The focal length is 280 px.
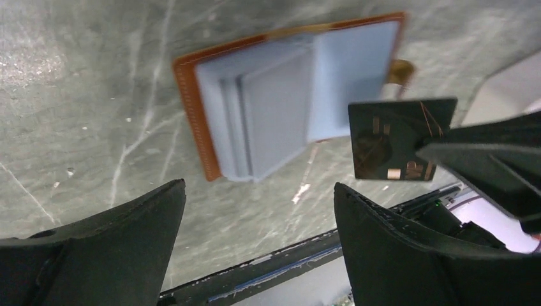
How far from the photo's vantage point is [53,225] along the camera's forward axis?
187 millimetres

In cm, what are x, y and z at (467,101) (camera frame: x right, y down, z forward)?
(25.3, -6.9, 34.7)

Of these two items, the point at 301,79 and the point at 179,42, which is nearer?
the point at 179,42

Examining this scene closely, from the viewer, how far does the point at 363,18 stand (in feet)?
0.619

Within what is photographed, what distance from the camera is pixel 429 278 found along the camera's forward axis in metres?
0.061

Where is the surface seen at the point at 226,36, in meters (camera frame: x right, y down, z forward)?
(-0.024, -0.067, 0.155)

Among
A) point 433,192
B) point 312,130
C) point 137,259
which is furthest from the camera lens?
point 433,192

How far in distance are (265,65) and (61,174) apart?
0.138 m

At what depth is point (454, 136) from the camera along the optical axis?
15.8cm

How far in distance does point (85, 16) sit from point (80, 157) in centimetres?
8.3

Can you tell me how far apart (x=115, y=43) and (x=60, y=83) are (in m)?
0.033

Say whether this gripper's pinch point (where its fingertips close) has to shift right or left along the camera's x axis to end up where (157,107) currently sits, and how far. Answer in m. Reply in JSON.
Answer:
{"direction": "left", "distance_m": 0.061}

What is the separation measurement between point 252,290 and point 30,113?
392 mm

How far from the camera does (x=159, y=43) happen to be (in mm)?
141

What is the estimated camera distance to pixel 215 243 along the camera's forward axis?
0.299 metres

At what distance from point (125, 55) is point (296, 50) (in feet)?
0.301

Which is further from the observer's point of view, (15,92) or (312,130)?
(312,130)

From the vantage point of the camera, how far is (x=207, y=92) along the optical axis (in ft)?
0.527

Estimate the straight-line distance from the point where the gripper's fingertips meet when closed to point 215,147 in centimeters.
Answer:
6.1

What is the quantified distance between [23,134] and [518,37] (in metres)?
0.448

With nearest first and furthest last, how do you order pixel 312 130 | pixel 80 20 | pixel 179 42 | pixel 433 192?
pixel 80 20
pixel 179 42
pixel 312 130
pixel 433 192

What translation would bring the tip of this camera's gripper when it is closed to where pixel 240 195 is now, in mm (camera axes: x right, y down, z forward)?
(-21, 21, 112)

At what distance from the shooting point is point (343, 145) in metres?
0.285

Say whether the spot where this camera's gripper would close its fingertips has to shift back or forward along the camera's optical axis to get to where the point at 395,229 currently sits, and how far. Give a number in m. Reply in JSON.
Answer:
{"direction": "back", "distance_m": 0.066}

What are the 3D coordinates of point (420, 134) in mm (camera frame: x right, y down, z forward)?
(91, -12, 166)

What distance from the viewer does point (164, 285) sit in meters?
0.312

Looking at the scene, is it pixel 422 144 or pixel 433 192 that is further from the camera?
pixel 433 192
